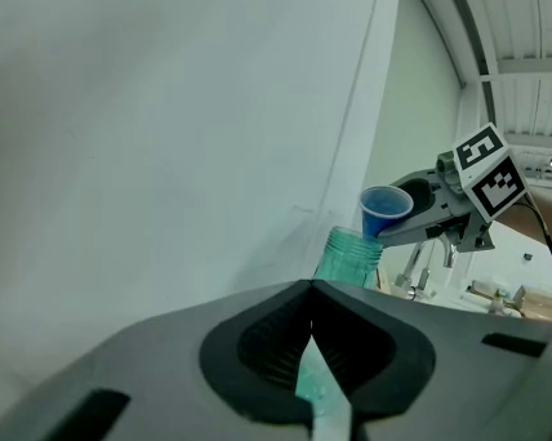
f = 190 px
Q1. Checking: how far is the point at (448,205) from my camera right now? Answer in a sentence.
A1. From the lens, the point at (448,205) is about 16.4 centimeters away.

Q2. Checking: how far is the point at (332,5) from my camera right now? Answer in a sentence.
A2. From the lens, the point at (332,5) is about 20.6 centimeters away.

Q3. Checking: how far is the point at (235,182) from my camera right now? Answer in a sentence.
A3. From the lens, the point at (235,182) is about 23.8 centimeters away.

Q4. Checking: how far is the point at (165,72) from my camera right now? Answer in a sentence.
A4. From the lens, the point at (165,72) is about 16.1 centimeters away.

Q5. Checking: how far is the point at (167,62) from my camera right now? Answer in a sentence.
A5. From the lens, the point at (167,62) is about 15.8 centimeters away.

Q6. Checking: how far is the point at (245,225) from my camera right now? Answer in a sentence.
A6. From the lens, the point at (245,225) is about 26.1 centimeters away.

